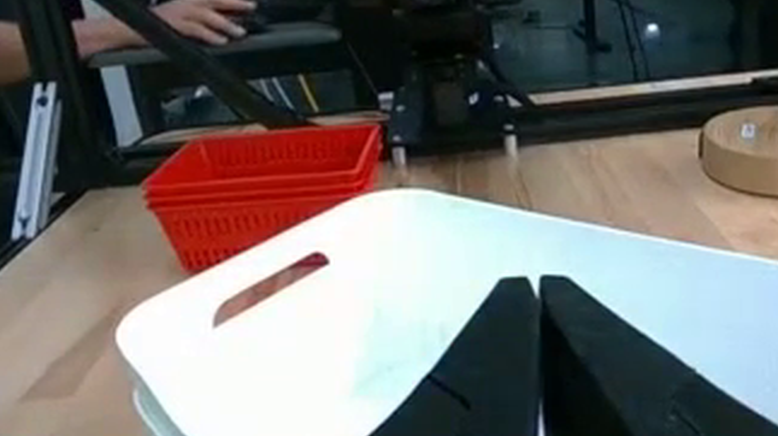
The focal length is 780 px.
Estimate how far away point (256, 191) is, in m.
0.531
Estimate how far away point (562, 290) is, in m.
0.101
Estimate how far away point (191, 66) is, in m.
0.744
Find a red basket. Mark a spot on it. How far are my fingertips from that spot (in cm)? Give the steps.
Where the fingertips would meet: pixel (540, 309), depth ≈ 10.9 cm
Red basket: pixel (244, 184), depth ≈ 52.8 cm
Ahead = object depth - fingertip depth = 52.8 - 10.9 = 41.9 cm
Right of the fingertips ≈ -16.0 cm
Down from the fingertips ≈ -1.3 cm
Total distance = √(ahead² + right² + down²) = √(41.9² + (-16.0)² + (-1.3)²) = 44.9 cm
